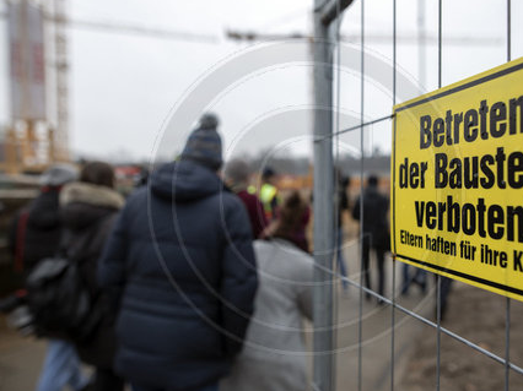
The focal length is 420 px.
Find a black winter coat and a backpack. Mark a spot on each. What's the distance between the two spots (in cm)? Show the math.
Black winter coat: pixel (182, 278), depth ≈ 156.3 cm
Backpack: pixel (61, 299), depth ≈ 201.4 cm
Difference in the image plane ≈ 74.0 cm
Depth difference = 201.4 - 156.3 = 45.1 cm
Straight-line distance = sqrt(difference in the image plane^2 + depth difference^2) = sqrt(74.0^2 + 45.1^2) = 86.7 cm
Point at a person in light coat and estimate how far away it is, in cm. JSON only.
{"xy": [276, 318], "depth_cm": 171.5}
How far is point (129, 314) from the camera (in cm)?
161.2
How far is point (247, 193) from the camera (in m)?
2.481
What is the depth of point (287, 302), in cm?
173.7
